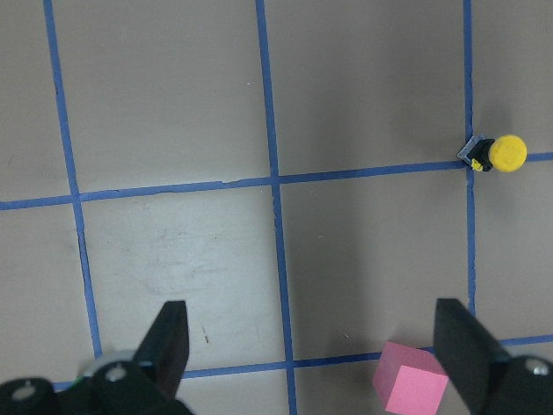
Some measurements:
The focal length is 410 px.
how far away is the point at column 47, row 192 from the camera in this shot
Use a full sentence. The scene depth at the point at column 47, row 192 is 48.6 cm.
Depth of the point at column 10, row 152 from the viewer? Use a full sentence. The range from the camera to the point at column 10, row 152 is 47.9 cm.
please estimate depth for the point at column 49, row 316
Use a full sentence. The depth of the point at column 49, row 316 is 50.7 cm.
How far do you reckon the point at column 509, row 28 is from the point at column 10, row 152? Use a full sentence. The straight-line distance between the point at column 509, row 28 and the point at column 10, row 152 is 59.9 cm.
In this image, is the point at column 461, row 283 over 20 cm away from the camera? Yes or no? Yes.
